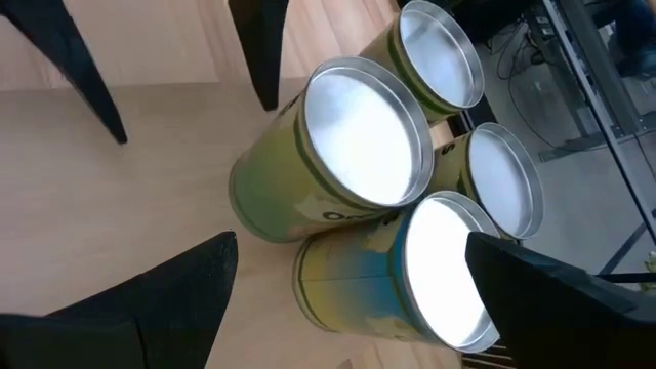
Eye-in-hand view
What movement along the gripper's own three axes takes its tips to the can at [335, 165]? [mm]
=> Left 7 millimeters, up 18 millimeters, forward 27 millimeters
